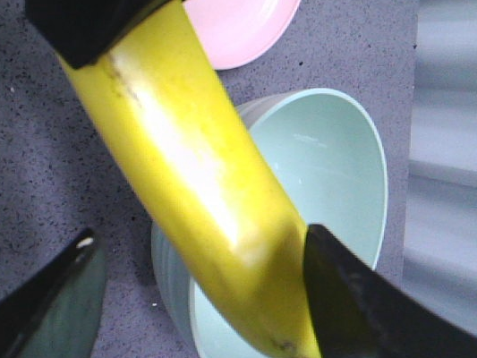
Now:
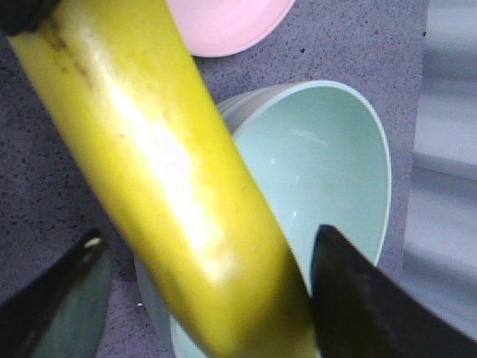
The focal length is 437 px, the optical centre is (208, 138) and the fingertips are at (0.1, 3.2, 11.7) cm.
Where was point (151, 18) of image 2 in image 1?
[186, 48]
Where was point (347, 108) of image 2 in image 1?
[345, 115]
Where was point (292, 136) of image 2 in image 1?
[293, 141]
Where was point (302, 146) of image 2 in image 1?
[303, 151]
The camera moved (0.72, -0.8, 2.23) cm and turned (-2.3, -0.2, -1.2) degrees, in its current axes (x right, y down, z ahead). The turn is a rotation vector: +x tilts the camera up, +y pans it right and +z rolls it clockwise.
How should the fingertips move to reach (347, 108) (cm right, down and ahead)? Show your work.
Same point in image 1: (345, 115)
Lens distortion: small
With the camera's turn undone = (345, 115) rotated by (2.3, 0.2, 1.2) degrees = (348, 100)
Parallax in y = 100 − 108 = -8 px, too small to triangulate
Estimated depth ≈ 28.9 cm
Right of the camera = (x − centre x) × depth ÷ focal length = (347 − 208) × 28.9 ÷ 437 = 9.2 cm
Down from the camera = (y − centre y) × depth ÷ focal length = (108 − 138) × 28.9 ÷ 437 = -2.0 cm
Offset = (right, down, depth) − fingertips = (9.2, -2.0, 28.9) − (0.1, 3.2, 11.7) = (9.1, -5.2, 17.2) cm
Would closing now pinch that exact spot? no
